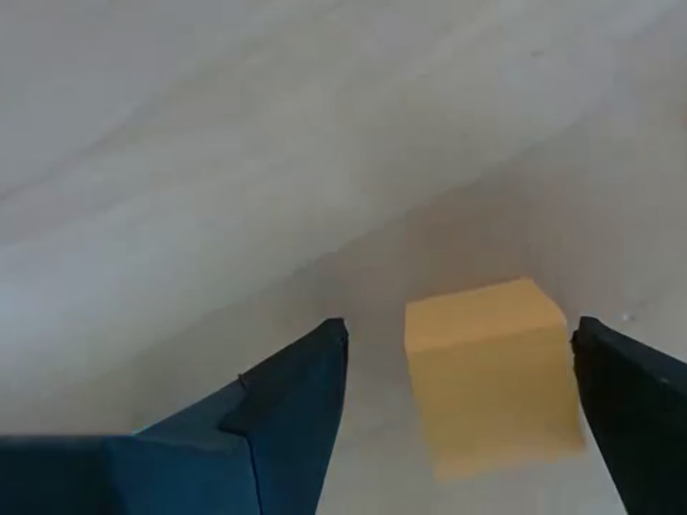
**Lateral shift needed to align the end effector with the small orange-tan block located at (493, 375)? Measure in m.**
right by 0.006 m

